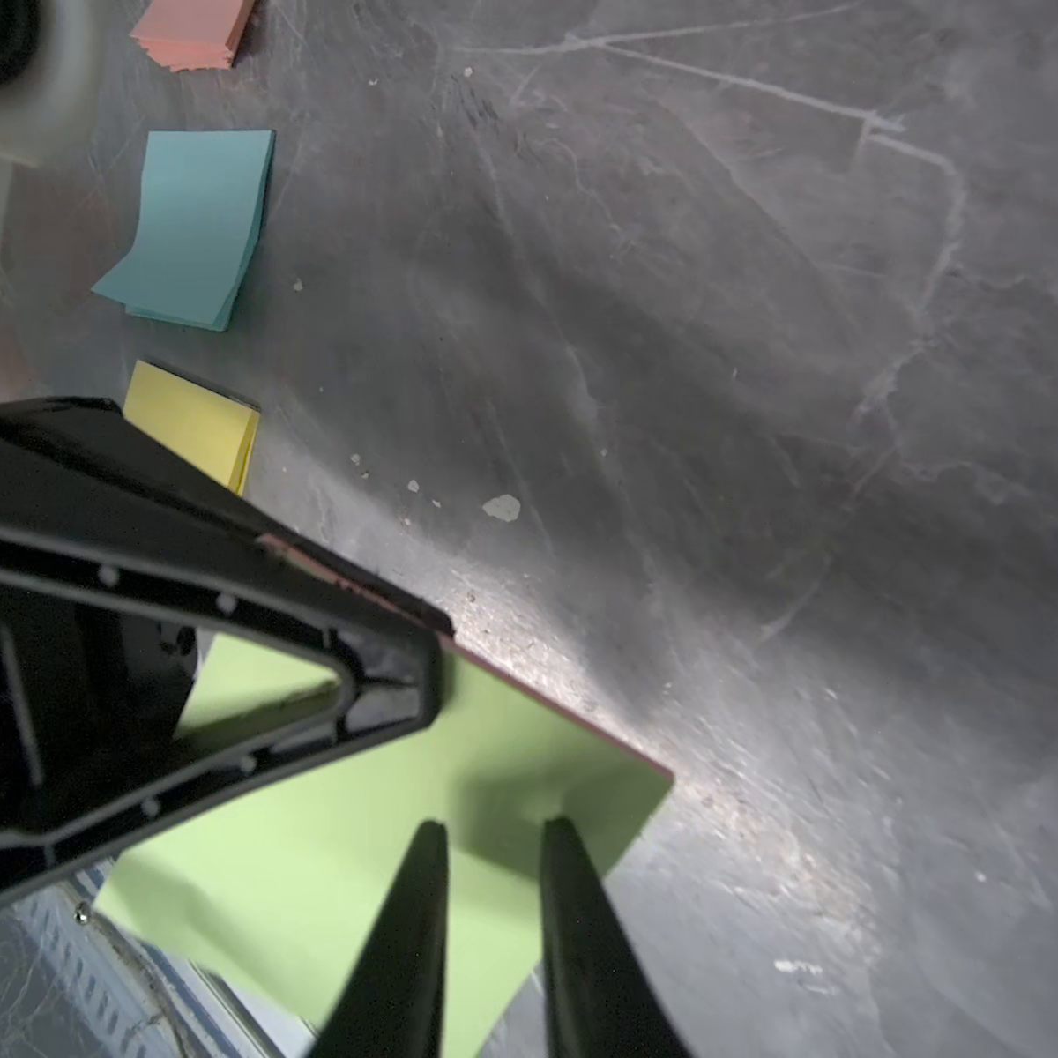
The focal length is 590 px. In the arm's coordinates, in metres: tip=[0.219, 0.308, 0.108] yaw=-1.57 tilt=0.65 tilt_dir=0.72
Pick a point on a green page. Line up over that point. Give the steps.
Green page: pixel (253, 890)
Spot straight below the gripper: (486, 845)
Gap right in the image ~ -0.040 m
Gap up in the image ~ -0.011 m
Image right, in the arm's axes = (cos(yaw), sin(yaw)) = (cos(-1.57), sin(-1.57)) = (0.001, -1.000)
Image up, in the arm's axes = (-sin(yaw), cos(yaw)) = (1.000, 0.001)
Move = gap right * image right + gap up * image up = -0.040 * (0.001, -1.000) + (-0.011) * (1.000, 0.001) = (-0.011, 0.040) m
Target = tip + move = (0.219, 0.308) + (-0.011, 0.040) = (0.208, 0.348) m
Length of the move = sqrt((-0.011)**2 + 0.040**2) = 0.041 m
Already lined up (within 0.02 m)? 0.041 >= 0.02, so no
